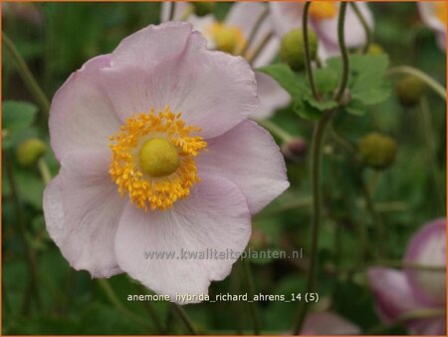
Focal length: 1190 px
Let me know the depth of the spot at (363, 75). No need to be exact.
approx. 36 centimeters
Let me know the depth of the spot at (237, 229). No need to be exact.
approx. 33 centimeters
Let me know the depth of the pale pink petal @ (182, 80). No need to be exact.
approx. 33 centimeters
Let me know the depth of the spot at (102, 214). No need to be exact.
approx. 34 centimeters
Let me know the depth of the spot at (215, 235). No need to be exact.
approx. 34 centimeters
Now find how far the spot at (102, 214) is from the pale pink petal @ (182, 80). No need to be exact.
approx. 4 centimeters
